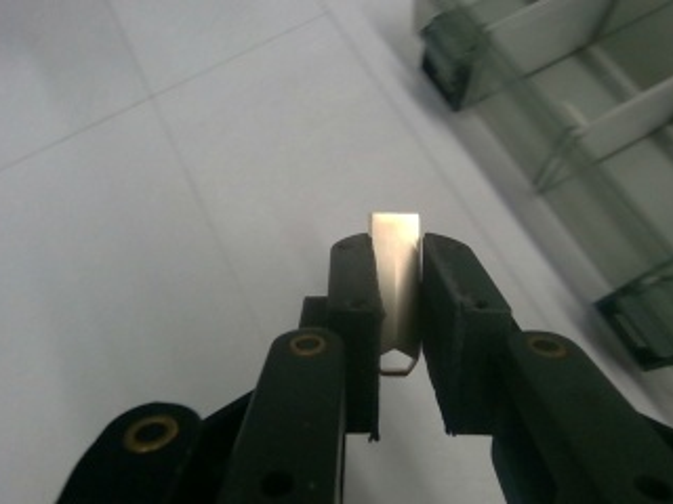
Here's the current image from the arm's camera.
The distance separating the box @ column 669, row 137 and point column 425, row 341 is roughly 15.5 cm.
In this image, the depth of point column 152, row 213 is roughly 19.2 cm.
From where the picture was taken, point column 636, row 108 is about 14.1 cm away.
